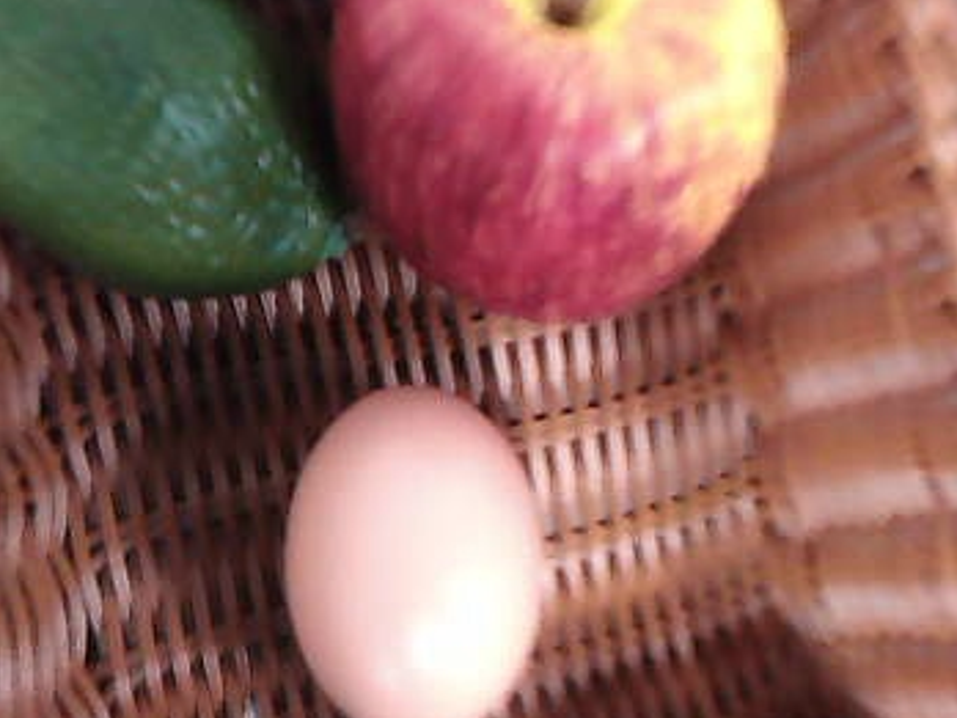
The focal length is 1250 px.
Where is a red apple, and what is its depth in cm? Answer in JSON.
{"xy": [562, 23], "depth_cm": 17.0}
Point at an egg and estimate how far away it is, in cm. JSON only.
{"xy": [416, 554], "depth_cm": 19.4}
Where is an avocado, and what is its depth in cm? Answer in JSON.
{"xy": [37, 56], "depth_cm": 17.4}
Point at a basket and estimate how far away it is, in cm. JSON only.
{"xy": [1, 477], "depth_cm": 21.1}
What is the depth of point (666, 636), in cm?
24.1
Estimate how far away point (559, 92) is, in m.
0.17
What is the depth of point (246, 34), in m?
0.19
